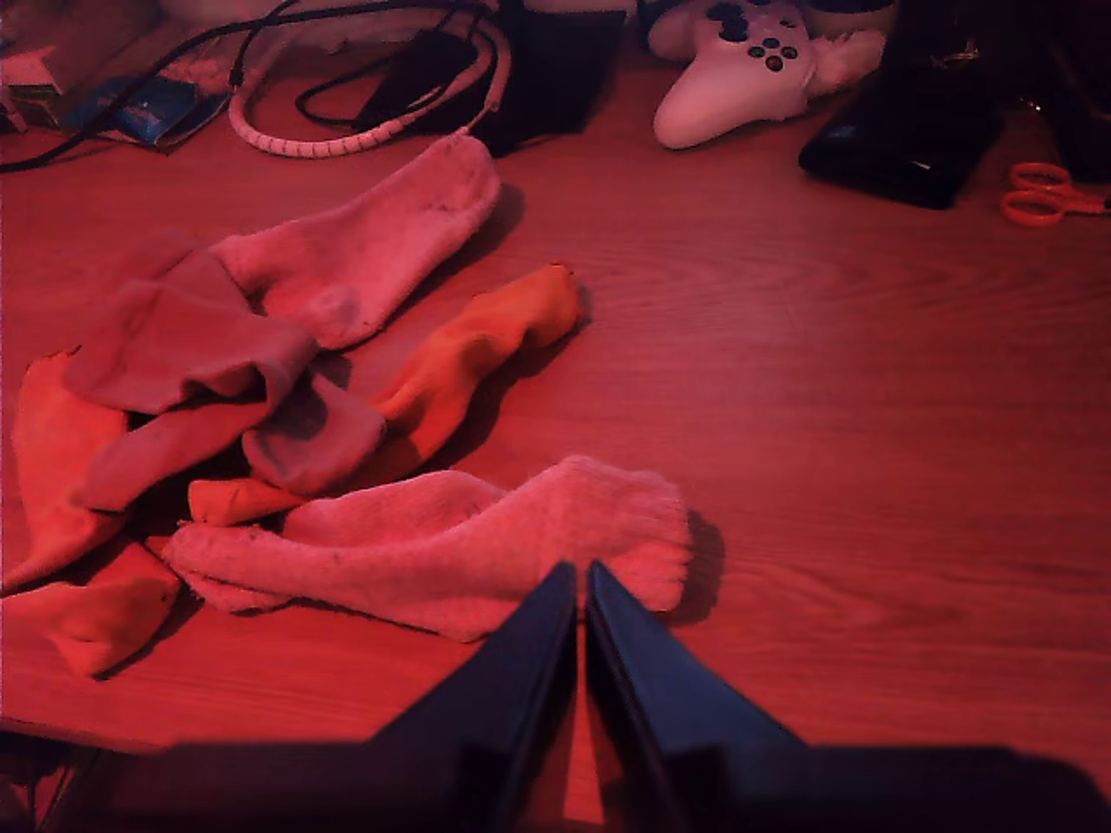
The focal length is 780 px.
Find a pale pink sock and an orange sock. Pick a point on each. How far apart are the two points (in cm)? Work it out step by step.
Pale pink sock: pixel (441, 550), depth ≈ 27.6 cm
Orange sock: pixel (533, 311), depth ≈ 39.6 cm
Gap in the image plane ≈ 10.5 cm
Depth gap = 39.6 - 27.6 = 12.0 cm
Total distance = √(gap in the image plane² + depth gap²) = √(10.5² + 12.0²) = 15.9 cm
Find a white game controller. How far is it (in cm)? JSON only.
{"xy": [757, 68], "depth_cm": 49.1}
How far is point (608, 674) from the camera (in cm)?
9.8
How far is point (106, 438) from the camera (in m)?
0.393
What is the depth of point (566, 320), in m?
0.410
